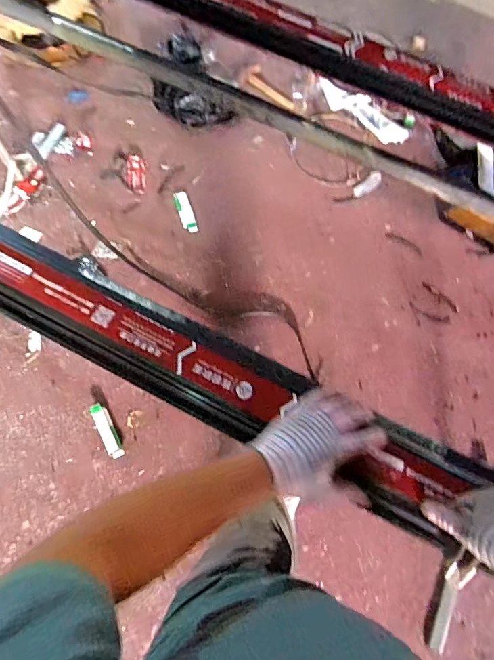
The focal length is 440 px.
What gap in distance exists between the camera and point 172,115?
2018 millimetres

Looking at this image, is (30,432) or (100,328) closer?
(100,328)

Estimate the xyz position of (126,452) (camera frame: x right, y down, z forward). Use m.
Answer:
(-0.414, 0.421, 1.516)

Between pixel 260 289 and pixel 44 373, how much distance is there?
86.4cm

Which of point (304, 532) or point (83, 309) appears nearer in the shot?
point (83, 309)

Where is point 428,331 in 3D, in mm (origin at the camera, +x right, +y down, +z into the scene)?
(727, 4, 1769)

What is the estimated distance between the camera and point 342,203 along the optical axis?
193.1 centimetres

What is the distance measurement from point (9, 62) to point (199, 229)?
3.931 ft

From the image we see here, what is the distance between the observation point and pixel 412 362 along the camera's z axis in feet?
5.610

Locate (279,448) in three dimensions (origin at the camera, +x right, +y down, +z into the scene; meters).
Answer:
(0.040, 0.143, 0.537)

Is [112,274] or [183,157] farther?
[183,157]

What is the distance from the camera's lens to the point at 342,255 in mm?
1867

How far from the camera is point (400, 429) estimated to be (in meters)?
0.686

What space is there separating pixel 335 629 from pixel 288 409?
0.872 feet

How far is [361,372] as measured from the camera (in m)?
1.683

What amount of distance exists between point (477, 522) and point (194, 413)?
392mm

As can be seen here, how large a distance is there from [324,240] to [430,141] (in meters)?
0.775

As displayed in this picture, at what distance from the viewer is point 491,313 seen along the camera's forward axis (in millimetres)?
1815

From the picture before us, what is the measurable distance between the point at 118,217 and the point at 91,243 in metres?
0.180

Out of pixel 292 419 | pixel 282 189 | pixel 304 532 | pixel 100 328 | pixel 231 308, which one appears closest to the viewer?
pixel 292 419

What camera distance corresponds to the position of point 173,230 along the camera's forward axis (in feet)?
6.102

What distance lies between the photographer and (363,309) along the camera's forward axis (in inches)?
69.41

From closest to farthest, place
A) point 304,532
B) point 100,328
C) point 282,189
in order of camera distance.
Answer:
point 100,328 < point 304,532 < point 282,189
